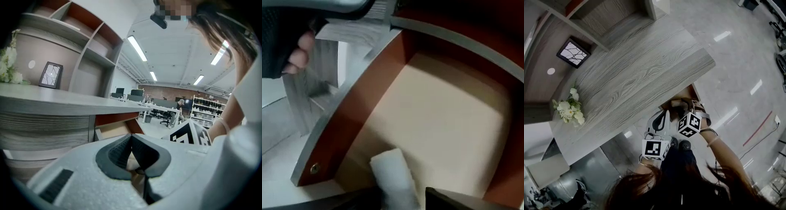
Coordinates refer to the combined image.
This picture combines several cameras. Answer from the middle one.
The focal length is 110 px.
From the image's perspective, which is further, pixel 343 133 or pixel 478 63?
pixel 478 63

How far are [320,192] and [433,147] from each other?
0.133 m

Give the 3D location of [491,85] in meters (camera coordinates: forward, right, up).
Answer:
(0.137, 0.142, 0.035)

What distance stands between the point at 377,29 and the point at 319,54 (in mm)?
590

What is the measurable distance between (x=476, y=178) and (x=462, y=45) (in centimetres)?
14.6

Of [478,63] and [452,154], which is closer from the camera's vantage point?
[452,154]

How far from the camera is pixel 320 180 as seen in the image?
4.03 inches

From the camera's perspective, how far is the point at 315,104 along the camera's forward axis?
68.8cm

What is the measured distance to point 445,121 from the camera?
0.129m

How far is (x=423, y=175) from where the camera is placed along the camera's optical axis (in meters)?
0.108

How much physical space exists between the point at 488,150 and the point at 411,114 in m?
0.108

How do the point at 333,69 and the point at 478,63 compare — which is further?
the point at 333,69

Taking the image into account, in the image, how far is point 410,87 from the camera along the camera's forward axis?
155mm

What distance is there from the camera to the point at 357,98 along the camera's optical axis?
114mm

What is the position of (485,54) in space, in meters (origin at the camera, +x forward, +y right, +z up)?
(0.089, 0.085, 0.052)

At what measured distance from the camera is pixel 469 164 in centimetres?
10.4

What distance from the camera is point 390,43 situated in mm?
119
